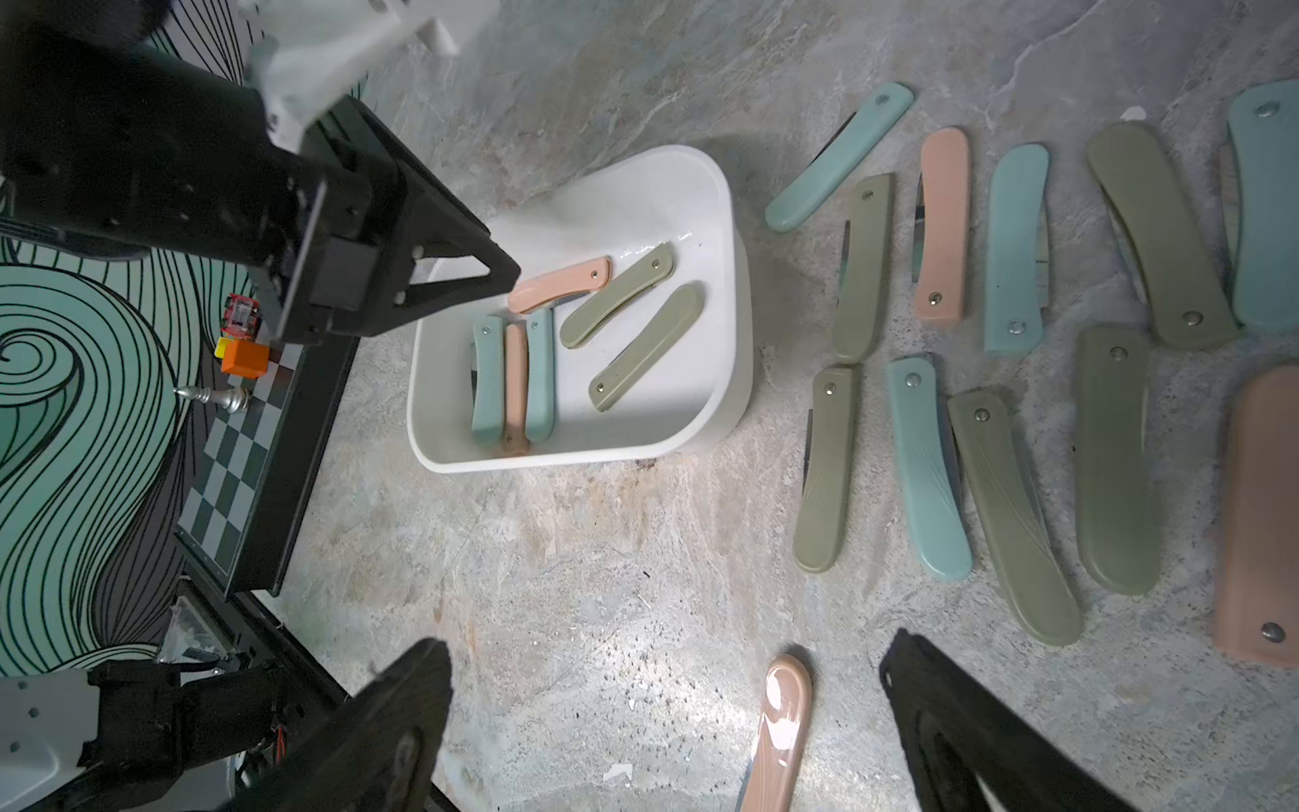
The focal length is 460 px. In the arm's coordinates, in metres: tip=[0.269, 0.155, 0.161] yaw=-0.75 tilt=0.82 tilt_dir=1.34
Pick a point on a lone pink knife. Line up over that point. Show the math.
Lone pink knife: at (781, 723)
Going straight down, the gripper lands at: (807, 576)
Gap right in the picture: about -0.016 m
Gap up in the picture: about -0.064 m
Picture right, in the arm's axes = (cos(yaw), sin(yaw)) = (cos(-0.75), sin(-0.75)) = (0.732, -0.682)
Picture up, in the arm's axes = (-sin(yaw), cos(yaw)) = (0.682, 0.732)
Move = gap right * picture right + gap up * picture up = -0.016 * (0.732, -0.682) + (-0.064) * (0.682, 0.732) = (-0.055, -0.036) m
Goal = tip + move = (0.269, 0.155) + (-0.055, -0.036) = (0.214, 0.119) m
Distance to move = sqrt((-0.055)^2 + (-0.036)^2) = 0.066 m
Lined up before moving (within 0.02 m)? 0.066 >= 0.02, so no
